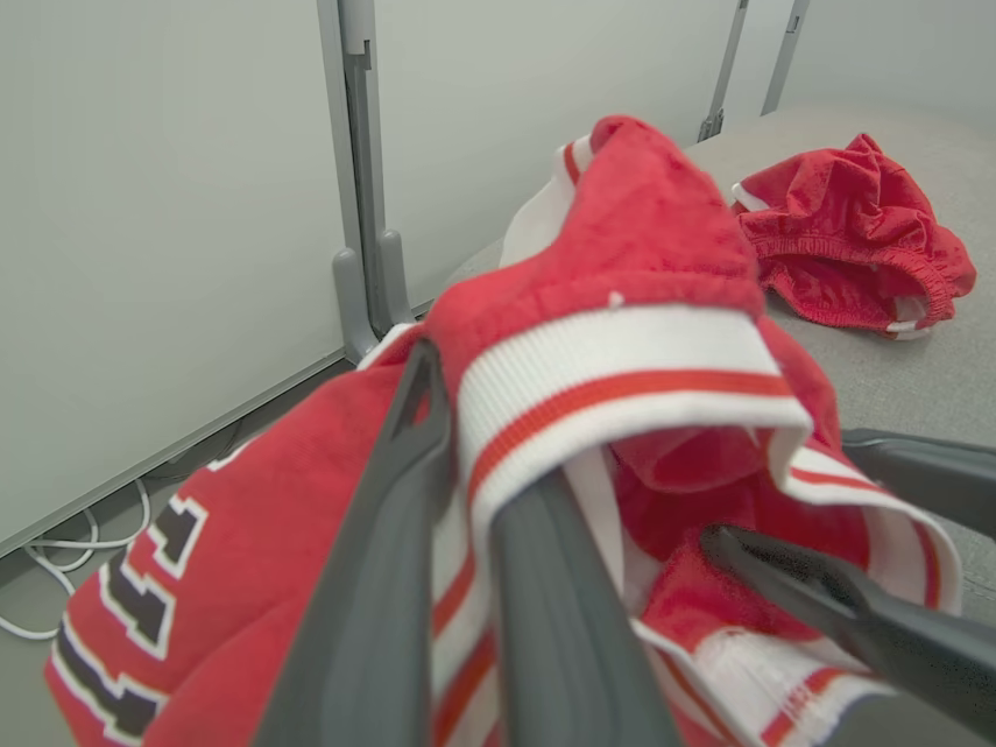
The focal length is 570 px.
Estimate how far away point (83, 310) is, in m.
0.569
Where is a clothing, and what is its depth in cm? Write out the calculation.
Pixel: (867, 267)
Edges: (809, 151), (897, 338)
Size in the image = sqrt((897 - 809)^2 + (338 - 151)^2) = 207 px
True size: about 15.3 cm
Distance from the camera = focal length * true size / size in the image = 570 * 15.3 / 207 = 42.1 cm
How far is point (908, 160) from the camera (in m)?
0.750
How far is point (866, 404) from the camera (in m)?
0.385
